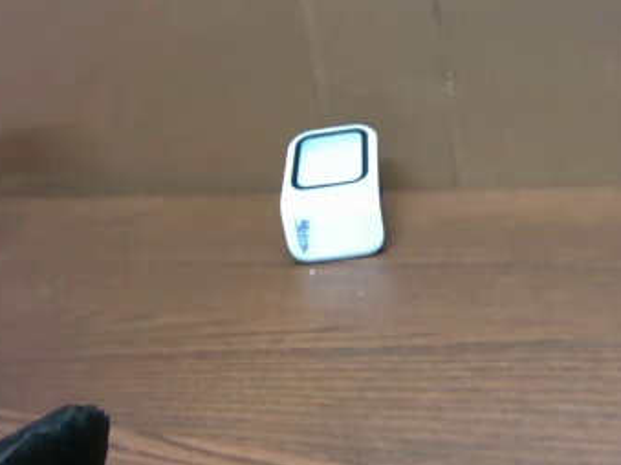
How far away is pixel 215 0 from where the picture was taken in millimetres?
659

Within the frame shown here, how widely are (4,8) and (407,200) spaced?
577mm

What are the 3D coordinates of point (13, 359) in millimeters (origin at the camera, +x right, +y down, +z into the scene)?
(-235, 102, 514)

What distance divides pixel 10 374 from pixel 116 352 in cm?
8.2

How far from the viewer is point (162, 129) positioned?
778 millimetres

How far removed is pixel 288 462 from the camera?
0.34 m

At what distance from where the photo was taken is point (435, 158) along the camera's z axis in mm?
631

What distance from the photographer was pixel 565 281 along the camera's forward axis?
435mm

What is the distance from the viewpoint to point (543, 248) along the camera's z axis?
48.7cm

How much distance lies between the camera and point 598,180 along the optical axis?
0.56 m

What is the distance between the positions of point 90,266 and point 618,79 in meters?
0.56

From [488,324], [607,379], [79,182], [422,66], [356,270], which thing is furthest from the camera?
[79,182]

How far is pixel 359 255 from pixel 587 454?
282 millimetres

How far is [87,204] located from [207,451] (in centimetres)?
55.8

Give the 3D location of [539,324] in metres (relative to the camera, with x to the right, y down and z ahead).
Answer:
(0.159, 0.064, 0.396)

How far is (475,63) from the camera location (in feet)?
1.85

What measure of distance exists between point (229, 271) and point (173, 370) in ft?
0.45

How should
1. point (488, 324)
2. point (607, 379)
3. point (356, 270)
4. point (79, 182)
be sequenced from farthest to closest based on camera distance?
point (79, 182)
point (356, 270)
point (488, 324)
point (607, 379)

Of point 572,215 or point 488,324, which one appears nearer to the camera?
point 488,324

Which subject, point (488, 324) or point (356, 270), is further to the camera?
point (356, 270)

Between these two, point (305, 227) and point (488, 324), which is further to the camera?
point (305, 227)

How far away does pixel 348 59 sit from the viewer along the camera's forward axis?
622mm

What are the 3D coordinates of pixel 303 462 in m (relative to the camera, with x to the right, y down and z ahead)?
(-0.003, 0.129, 0.340)
